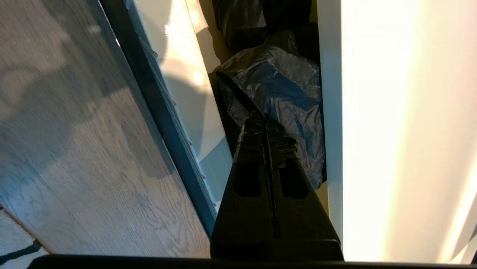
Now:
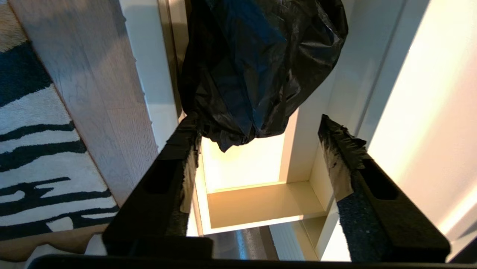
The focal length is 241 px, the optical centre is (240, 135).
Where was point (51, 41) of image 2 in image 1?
out of view
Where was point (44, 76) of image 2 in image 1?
out of view
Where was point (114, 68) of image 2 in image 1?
[69, 170]
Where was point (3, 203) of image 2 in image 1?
out of view
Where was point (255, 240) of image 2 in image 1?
out of view
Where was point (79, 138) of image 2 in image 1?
[50, 254]
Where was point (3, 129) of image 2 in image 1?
out of view
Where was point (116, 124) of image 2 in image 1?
[88, 225]
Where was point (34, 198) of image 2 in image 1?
out of view
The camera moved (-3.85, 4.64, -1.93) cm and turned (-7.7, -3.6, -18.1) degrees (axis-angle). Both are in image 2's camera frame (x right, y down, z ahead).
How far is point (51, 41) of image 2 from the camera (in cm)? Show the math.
Same point in image 1: out of view, so can't triangulate
Depth by eye ≈ 47.9 cm
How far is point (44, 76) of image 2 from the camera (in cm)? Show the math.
Same point in image 1: out of view, so can't triangulate
Depth by eye ≈ 51.1 cm
